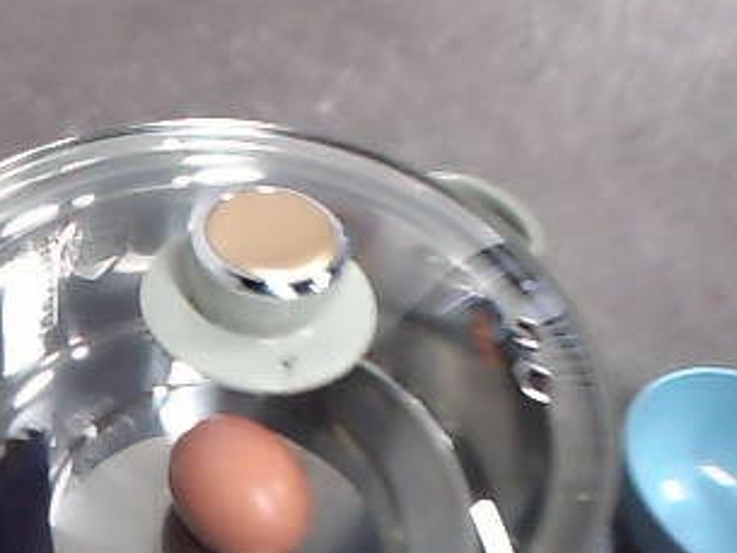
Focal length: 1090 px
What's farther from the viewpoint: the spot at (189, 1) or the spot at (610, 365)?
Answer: The spot at (189, 1)
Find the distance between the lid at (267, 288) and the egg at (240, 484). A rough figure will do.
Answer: 10 cm
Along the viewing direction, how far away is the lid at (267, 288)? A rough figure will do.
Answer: 32 cm
